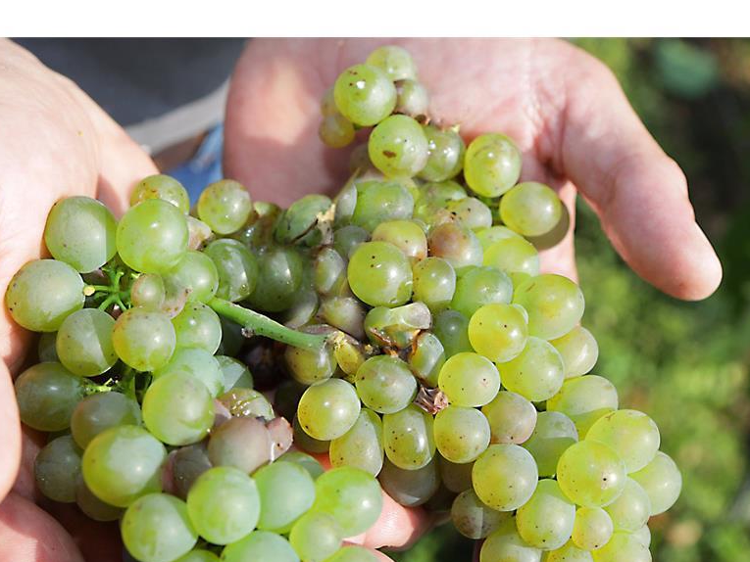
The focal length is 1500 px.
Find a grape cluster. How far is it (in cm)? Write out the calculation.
Pixel: (341, 370)
Opposite edges: (39, 353), (654, 426)
Span in the image = √((654 − 39)² + (426 − 353)²) = 619 px
Actual span ≈ 12.1 cm
Distance = focal length × actual span / span in the image = 1500 × 12.1 / 619 = 29.3 cm
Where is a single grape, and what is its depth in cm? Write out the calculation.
Pixel: (122, 465)
Opposite edges: (88, 489), (158, 441)
Span in the image = √((158 − 88)² + (489 − 441)²) = 85 px
Actual span ≈ 1.5 cm
Distance = focal length × actual span / span in the image = 1500 × 1.5 / 85 = 26.5 cm
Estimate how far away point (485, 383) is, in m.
0.289
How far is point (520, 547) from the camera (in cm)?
29.5
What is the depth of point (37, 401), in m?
0.283
